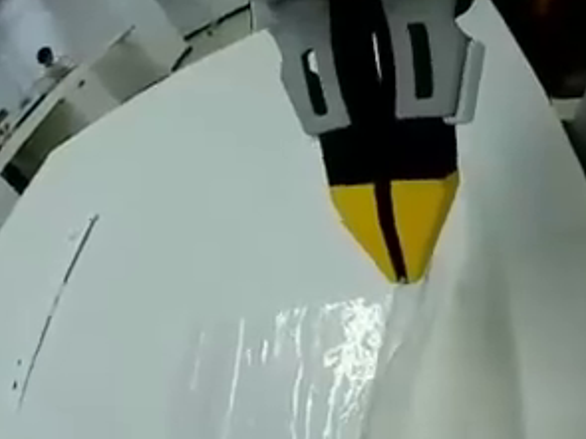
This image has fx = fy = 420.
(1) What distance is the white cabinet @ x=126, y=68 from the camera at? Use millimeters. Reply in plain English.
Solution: From the lens, the white cabinet @ x=126, y=68 is about 3396 mm away.
